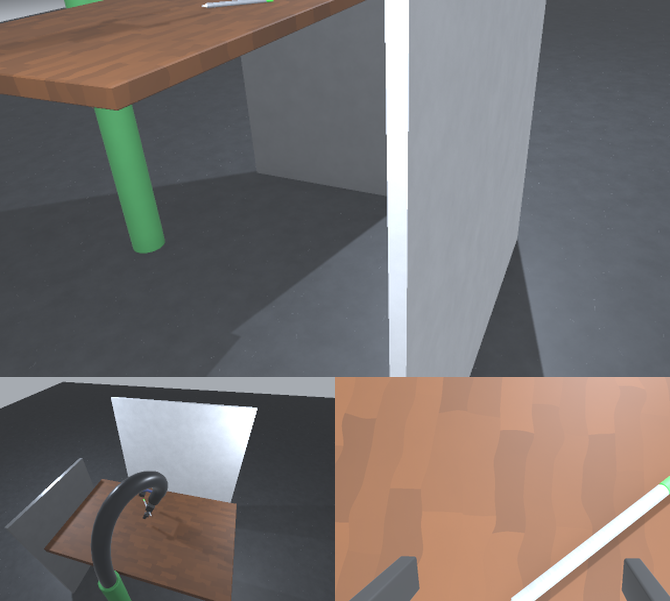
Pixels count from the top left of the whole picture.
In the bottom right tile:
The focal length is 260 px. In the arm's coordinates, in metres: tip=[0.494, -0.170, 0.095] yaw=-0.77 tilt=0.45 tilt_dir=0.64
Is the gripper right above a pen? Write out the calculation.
Pen: pixel (591, 546)
Where the gripper would land: (520, 569)
Error right in the picture ~ 0.041 m
Error up in the picture ~ 0.014 m
Picture right, in the arm's axes = (cos(yaw), sin(yaw)) = (cos(-0.77), sin(-0.77)) = (0.718, -0.696)
Picture up, in the arm's axes = (-sin(yaw), cos(yaw)) = (0.696, 0.718)
Move = error right * picture right + error up * picture up = 0.041 * (0.718, -0.696) + 0.014 * (0.696, 0.718) = (0.039, -0.018) m
New position = tip + move = (0.494, -0.170) + (0.039, -0.018) = (0.533, -0.188) m
Length of the move = sqrt(0.039**2 + (-0.018)**2) = 0.043 m
Lined up (within 0.02 m)? 0.043 >= 0.02, so no
